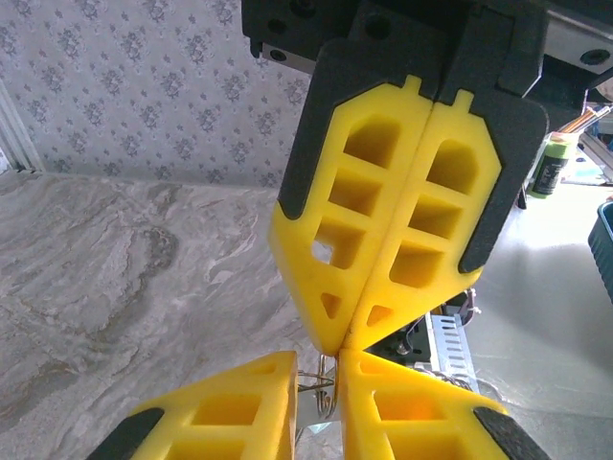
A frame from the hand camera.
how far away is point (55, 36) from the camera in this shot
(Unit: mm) About 656 mm.
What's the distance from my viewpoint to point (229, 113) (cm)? It's about 72 cm away.
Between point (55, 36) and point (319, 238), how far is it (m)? My estimate is 0.80 m.
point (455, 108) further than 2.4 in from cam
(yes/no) Yes.
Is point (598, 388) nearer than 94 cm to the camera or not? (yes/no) Yes.
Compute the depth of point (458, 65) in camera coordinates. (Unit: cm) Approximately 8 cm.
